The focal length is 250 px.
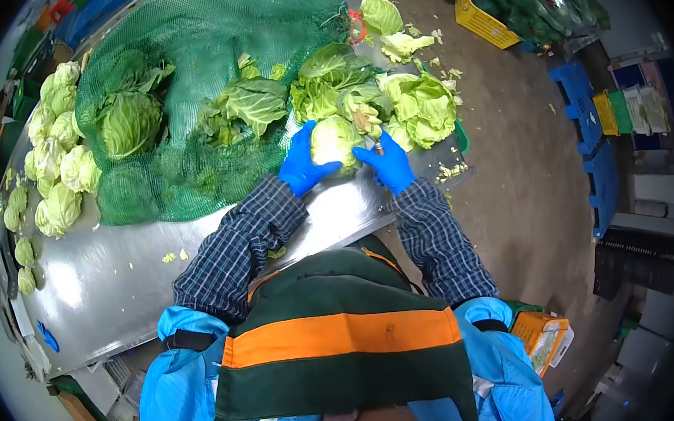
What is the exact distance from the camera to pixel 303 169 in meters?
0.407

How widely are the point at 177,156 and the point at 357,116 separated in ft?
1.226

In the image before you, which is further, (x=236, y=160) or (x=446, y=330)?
(x=236, y=160)

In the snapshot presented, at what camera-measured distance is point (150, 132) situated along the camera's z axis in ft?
1.436

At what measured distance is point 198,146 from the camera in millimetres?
443

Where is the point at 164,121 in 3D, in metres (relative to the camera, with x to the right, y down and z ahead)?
(-0.447, -0.235, 0.497)

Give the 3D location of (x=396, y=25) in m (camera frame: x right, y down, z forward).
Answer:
(0.163, -0.513, 0.526)

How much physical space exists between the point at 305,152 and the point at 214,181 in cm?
21.8

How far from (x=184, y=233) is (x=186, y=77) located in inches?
15.68

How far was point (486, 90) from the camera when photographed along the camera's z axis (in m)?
1.466

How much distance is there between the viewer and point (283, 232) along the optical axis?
14.74 inches

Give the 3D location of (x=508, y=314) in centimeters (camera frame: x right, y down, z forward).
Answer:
(24.1, 14.4, 26.3)

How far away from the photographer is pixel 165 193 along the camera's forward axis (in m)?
0.449

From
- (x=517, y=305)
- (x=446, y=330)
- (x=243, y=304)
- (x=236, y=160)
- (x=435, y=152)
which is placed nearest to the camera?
(x=446, y=330)

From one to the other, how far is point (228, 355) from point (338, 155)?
0.365 meters

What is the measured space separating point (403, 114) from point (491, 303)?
0.464m

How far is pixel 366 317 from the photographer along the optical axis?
215 millimetres

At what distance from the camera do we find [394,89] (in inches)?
19.71

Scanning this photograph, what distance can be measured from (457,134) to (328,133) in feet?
3.211

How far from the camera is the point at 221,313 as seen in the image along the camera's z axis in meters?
0.278

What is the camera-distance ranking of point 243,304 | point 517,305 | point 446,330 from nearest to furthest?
point 446,330
point 243,304
point 517,305

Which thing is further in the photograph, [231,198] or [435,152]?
[435,152]
